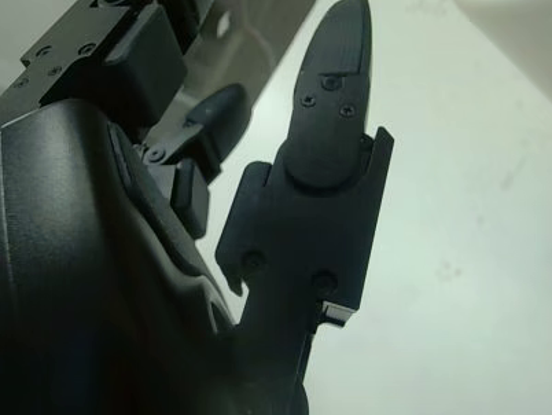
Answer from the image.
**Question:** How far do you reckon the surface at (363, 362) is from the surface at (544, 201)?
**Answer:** approximately 16.1 centimetres

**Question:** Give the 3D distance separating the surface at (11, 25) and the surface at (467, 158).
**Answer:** approximately 399.6 centimetres

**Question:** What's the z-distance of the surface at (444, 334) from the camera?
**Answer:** approximately 27.3 centimetres

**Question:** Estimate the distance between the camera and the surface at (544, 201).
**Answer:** approximately 25.3 centimetres

